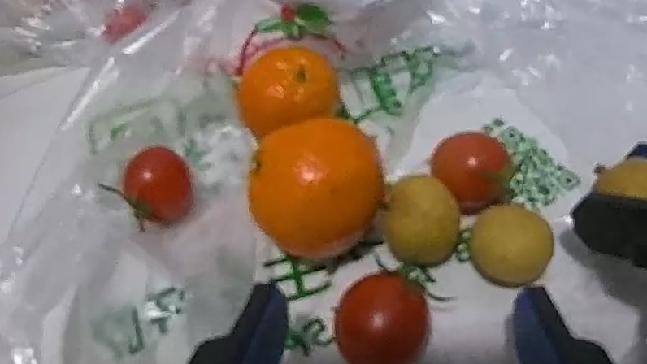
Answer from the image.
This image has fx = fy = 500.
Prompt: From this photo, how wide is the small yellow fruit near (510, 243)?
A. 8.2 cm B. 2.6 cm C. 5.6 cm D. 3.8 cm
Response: B

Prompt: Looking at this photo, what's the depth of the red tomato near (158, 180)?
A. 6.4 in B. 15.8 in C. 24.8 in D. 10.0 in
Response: A

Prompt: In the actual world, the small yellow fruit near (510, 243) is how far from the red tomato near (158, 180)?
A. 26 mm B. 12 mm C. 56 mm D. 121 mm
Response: D

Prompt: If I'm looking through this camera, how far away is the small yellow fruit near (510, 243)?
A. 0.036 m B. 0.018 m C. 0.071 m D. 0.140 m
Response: D

